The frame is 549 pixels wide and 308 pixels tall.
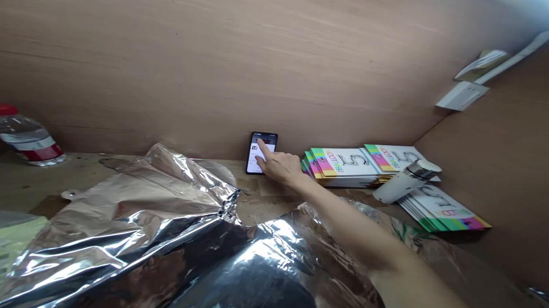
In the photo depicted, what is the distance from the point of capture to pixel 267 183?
0.519 meters

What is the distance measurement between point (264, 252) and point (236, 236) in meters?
0.068

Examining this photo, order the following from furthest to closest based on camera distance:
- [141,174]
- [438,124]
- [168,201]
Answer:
[438,124] > [141,174] > [168,201]

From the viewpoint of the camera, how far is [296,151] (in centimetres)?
58.6

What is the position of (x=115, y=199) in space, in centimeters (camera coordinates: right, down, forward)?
(-32.5, 12.4, 35.7)

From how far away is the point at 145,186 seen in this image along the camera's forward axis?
1.323ft

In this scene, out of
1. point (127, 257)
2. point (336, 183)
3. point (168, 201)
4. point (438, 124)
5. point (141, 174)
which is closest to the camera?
point (127, 257)

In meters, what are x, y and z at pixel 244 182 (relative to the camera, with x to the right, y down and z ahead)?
(-0.084, 0.106, 0.499)

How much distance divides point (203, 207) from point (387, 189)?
51.7 cm

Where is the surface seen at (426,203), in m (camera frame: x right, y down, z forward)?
(0.428, 0.184, 0.503)

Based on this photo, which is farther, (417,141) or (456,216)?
(417,141)

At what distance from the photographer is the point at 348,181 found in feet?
1.798

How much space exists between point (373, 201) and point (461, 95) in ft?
1.488

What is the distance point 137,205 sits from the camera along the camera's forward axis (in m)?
0.355

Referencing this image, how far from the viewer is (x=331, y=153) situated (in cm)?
56.4

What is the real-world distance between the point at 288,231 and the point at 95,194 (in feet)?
1.350

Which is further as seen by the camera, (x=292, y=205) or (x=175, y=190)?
(x=292, y=205)

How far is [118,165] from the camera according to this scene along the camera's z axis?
17.59 inches

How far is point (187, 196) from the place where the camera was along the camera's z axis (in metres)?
0.405

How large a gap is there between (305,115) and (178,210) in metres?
0.431

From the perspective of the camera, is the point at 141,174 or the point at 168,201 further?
the point at 141,174

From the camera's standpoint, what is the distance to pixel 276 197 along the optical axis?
1.558ft

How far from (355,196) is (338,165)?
0.147 m
